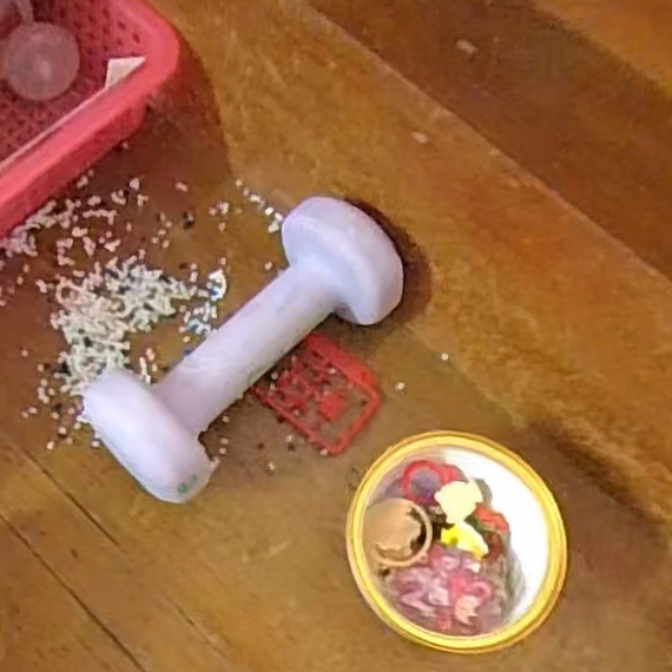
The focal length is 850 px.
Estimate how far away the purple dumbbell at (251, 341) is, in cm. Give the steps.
Edges: (118, 461), (385, 232)
Actual span ≈ 18.5 cm
Span in pixels = √((385 - 118)² + (461 - 232)²) = 352 px
Depth = focal length × actual span / span in pixels = 850 × 18.5 / 352 = 44.7 cm
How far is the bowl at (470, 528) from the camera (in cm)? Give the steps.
Edges: (344, 544), (569, 544)
Actual span ≈ 11.1 cm
Span in pixels = 569 - 344 = 225 px
Depth = focal length × actual span / span in pixels = 850 × 11.1 / 225 = 41.9 cm
